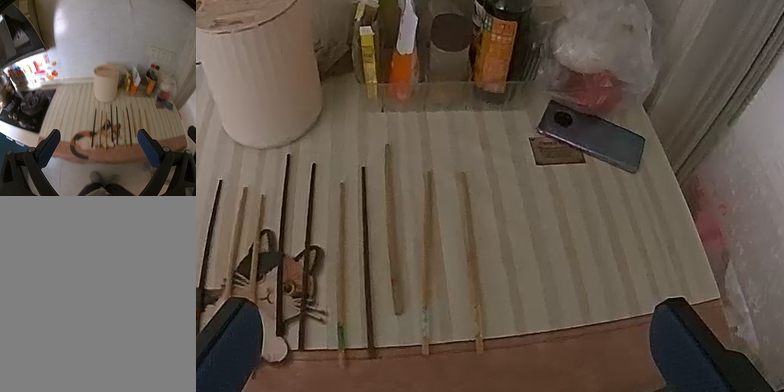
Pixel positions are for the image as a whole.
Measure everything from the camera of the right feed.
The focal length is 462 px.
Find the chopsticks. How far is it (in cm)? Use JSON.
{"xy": [366, 259], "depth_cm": 48.2}
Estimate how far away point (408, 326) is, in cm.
44.6
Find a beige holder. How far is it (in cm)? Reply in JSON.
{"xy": [258, 57], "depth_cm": 45.1}
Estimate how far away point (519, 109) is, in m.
0.634
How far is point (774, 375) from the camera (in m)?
0.476
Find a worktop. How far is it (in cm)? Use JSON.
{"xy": [573, 244], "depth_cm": 51.5}
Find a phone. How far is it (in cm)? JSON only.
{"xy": [592, 140], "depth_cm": 60.8}
